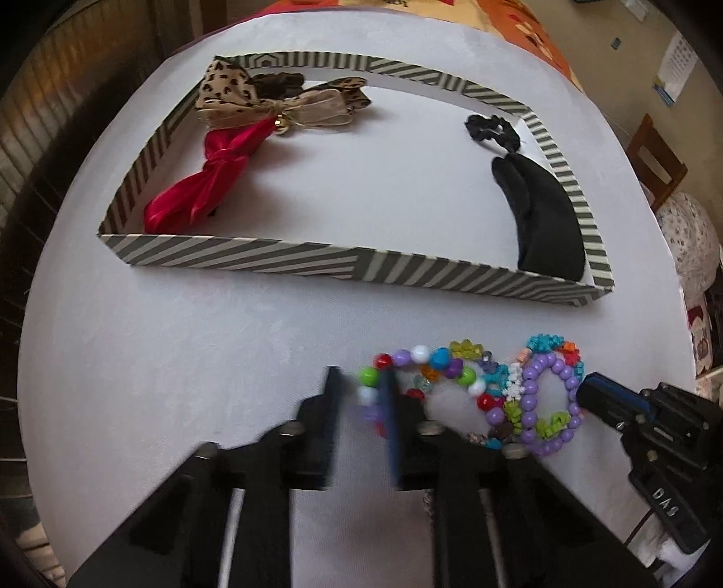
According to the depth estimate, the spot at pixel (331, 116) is 17.7 cm from the camera.
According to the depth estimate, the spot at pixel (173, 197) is 12.2 cm from the camera.
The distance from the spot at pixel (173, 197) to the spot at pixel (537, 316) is 23.8 cm.
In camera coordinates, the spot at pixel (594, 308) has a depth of 17.4 cm.
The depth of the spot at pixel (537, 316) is 16.0 cm.
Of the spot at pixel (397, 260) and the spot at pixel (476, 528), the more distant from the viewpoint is the spot at pixel (397, 260).
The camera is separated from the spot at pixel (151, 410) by 10.8 cm.
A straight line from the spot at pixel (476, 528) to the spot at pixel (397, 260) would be 10.3 cm long.
